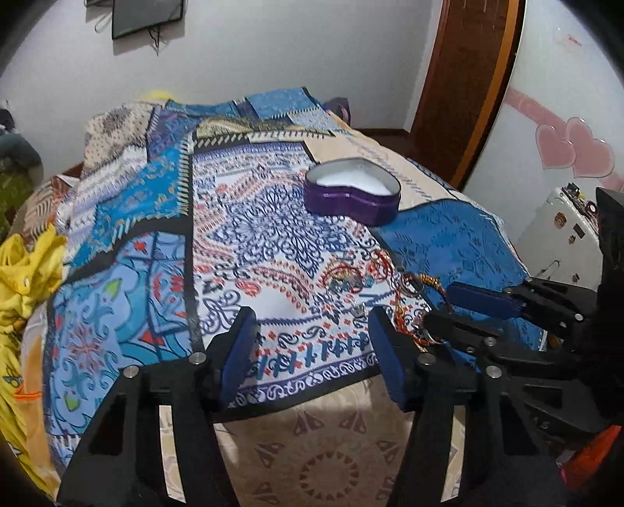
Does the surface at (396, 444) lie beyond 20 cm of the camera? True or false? false
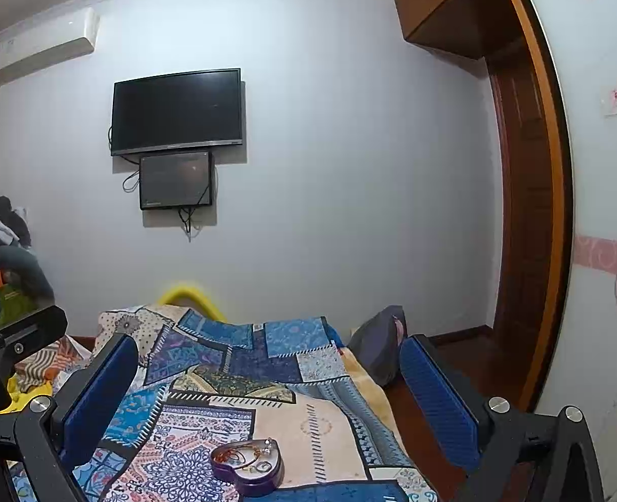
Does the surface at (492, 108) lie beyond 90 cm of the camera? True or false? true
